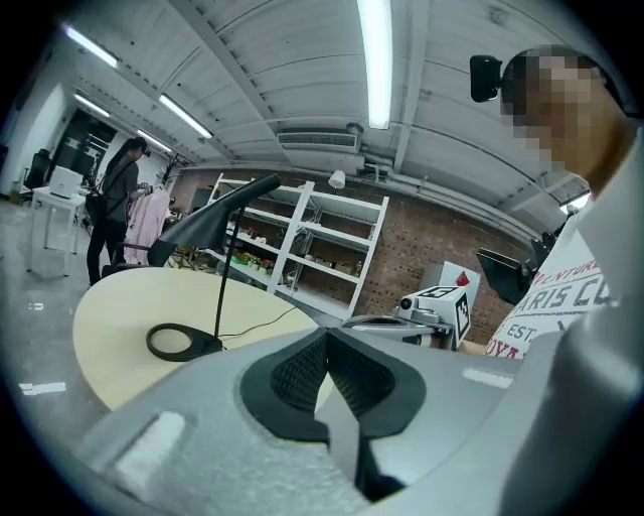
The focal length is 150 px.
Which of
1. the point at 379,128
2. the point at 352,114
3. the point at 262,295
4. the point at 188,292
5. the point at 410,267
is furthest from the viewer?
the point at 410,267

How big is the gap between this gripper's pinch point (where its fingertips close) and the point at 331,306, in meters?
1.741

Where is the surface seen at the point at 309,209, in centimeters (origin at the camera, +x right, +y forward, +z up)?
(-22.6, 246.3, 74.8)

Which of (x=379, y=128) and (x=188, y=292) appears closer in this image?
(x=188, y=292)

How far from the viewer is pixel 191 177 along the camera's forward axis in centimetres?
396.5

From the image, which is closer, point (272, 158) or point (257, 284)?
point (257, 284)

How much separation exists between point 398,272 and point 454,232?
107.9cm

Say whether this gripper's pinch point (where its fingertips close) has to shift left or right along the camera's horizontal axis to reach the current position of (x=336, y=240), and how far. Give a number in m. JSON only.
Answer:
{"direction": "right", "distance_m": 0.187}

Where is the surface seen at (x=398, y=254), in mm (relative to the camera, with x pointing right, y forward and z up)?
(1087, 2040, -7)

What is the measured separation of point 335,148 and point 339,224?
1.127 metres

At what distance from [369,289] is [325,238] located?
1.009 m

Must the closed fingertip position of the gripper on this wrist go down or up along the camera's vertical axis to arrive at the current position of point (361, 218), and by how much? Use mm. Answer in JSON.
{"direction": "up", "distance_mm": 570}

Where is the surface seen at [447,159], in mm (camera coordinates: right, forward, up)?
(1630, 1465, 1237)

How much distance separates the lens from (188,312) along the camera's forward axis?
1.451 feet

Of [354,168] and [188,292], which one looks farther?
[354,168]

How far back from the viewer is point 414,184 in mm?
1857

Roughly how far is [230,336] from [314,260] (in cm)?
141.9

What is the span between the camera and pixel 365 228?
2225mm

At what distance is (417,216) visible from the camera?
2033 mm

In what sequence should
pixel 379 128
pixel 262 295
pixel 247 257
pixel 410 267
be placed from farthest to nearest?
pixel 247 257 → pixel 410 267 → pixel 379 128 → pixel 262 295

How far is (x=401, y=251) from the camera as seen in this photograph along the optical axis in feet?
6.674

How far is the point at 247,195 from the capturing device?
1.061 ft

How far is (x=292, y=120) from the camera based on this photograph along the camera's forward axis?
6.064ft

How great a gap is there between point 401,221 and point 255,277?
2241 mm

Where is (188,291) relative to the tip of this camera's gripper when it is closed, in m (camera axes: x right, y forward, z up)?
(-0.649, 0.465, -0.127)

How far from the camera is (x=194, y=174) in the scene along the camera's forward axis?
393.6 cm

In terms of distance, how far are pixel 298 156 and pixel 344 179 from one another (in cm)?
108.2
